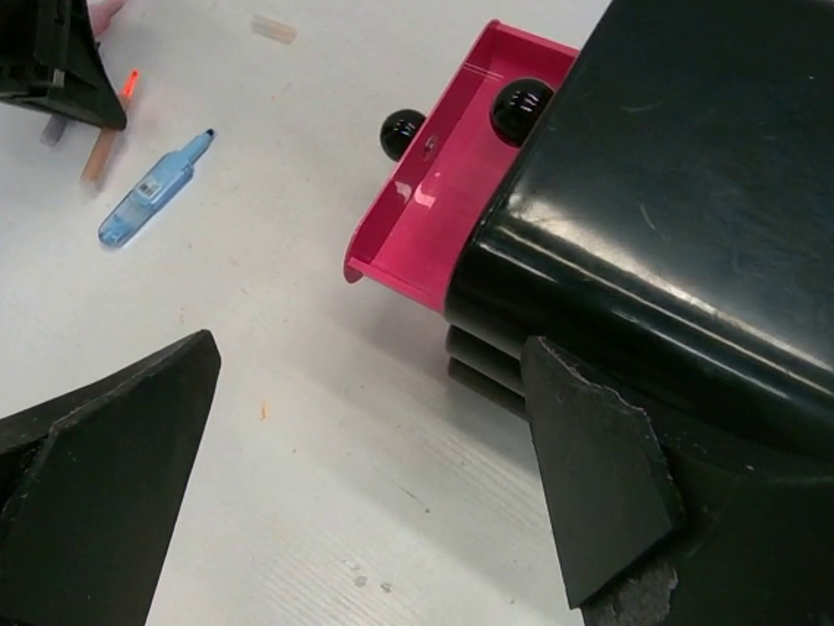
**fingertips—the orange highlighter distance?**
about 39.6 cm

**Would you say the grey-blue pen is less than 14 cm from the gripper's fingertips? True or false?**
false

